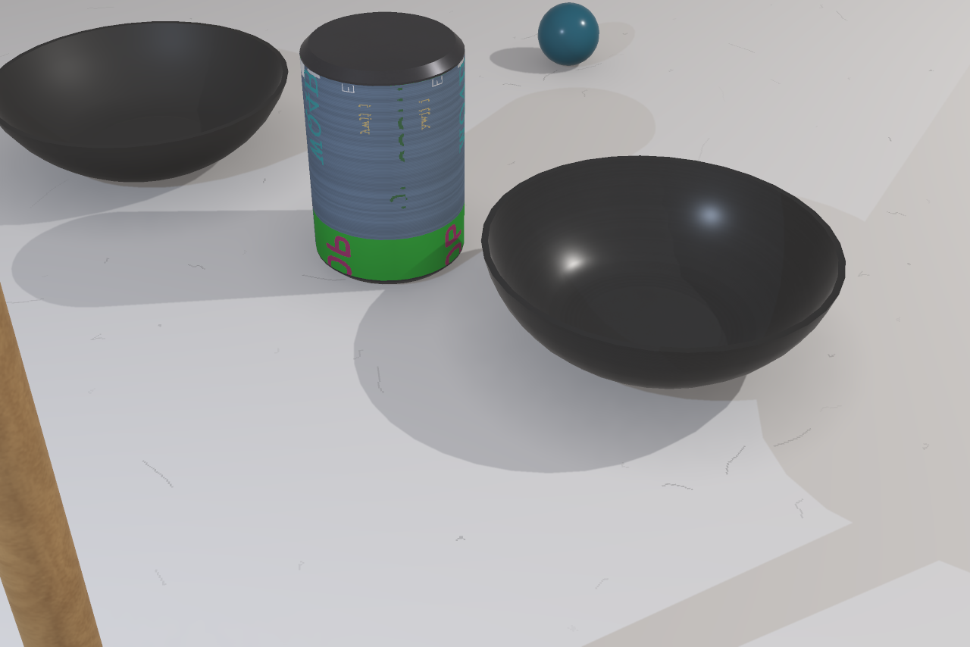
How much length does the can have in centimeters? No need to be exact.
around 13 cm
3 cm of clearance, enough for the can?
no
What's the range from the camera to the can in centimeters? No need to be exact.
around 52 cm
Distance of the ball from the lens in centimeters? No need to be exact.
around 74 cm
